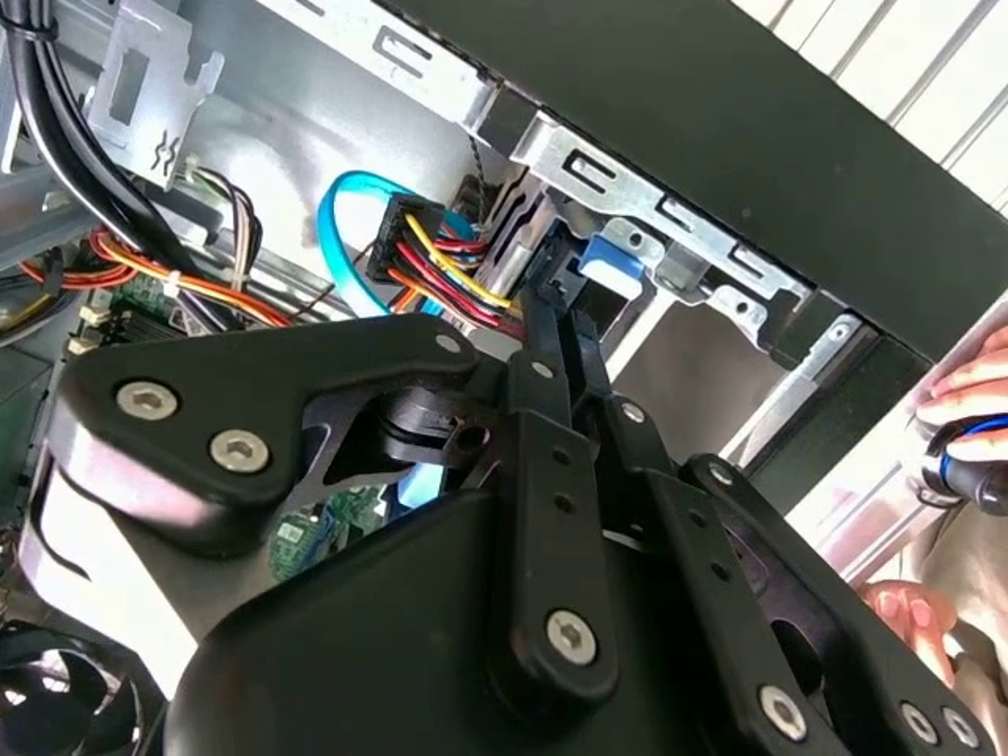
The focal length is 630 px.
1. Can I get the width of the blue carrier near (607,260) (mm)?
Roughly 10 mm
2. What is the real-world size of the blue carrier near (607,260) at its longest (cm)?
Roughly 1.6 cm
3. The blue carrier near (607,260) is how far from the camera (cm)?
Roughly 15.6 cm
